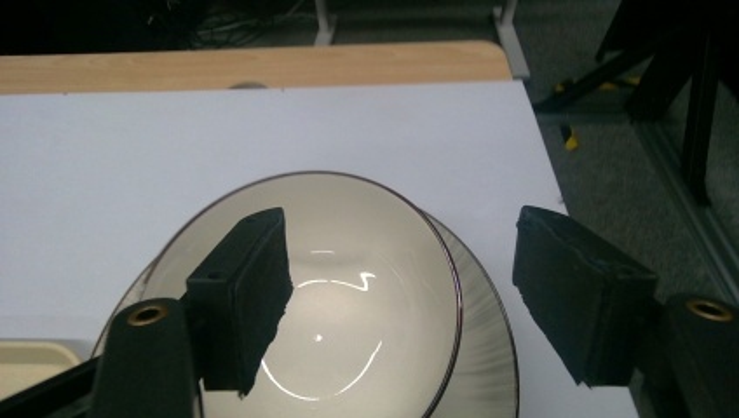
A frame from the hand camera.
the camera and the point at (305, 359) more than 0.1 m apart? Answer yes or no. yes
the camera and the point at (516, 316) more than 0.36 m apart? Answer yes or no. no
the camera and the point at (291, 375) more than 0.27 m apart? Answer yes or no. no
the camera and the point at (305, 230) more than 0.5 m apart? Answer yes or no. no
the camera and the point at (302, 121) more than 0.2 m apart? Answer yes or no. yes
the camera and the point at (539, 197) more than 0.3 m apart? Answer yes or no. no
